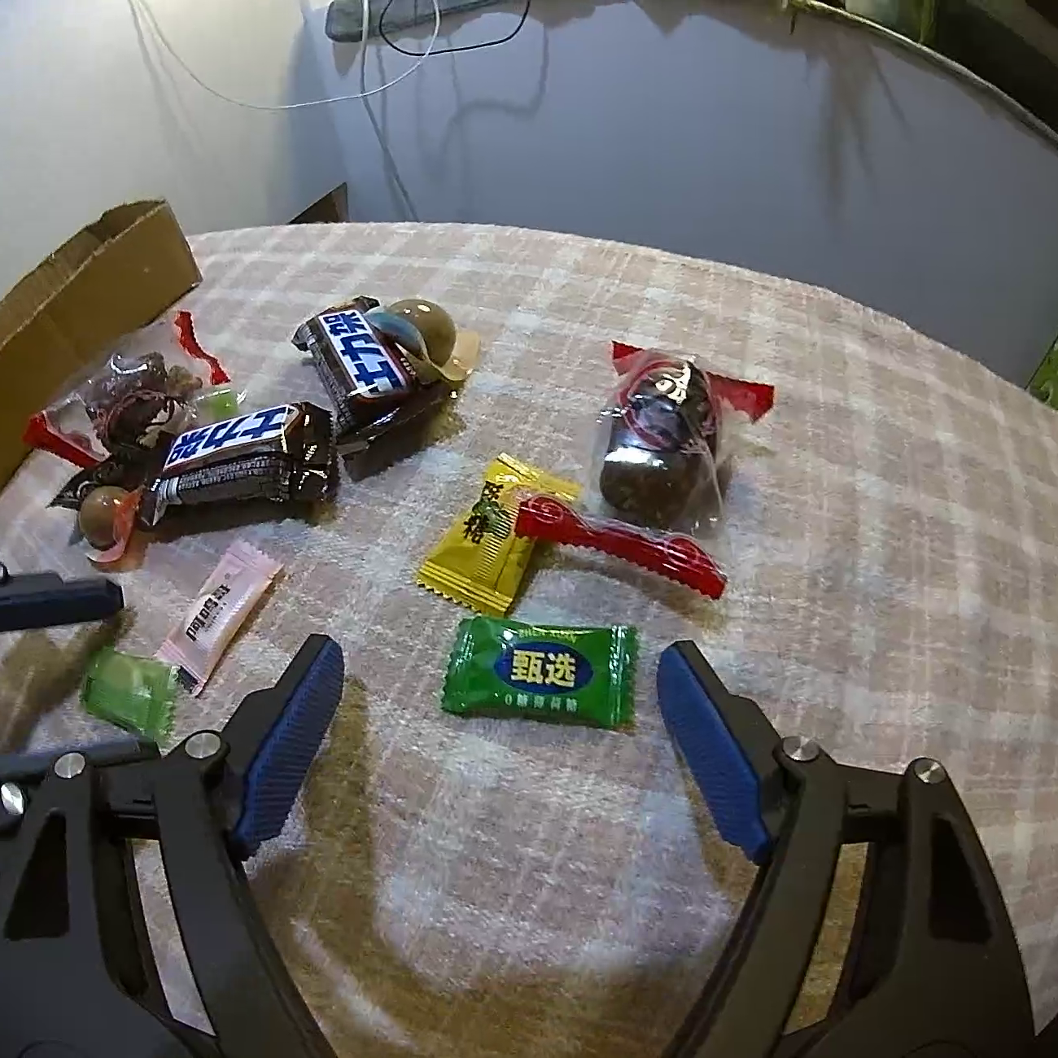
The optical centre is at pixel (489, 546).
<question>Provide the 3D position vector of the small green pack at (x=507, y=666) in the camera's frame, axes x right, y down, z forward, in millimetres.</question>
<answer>(3, 36, 118)</answer>
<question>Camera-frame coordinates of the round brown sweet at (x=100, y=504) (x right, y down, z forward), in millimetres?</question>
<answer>(-149, -4, 147)</answer>
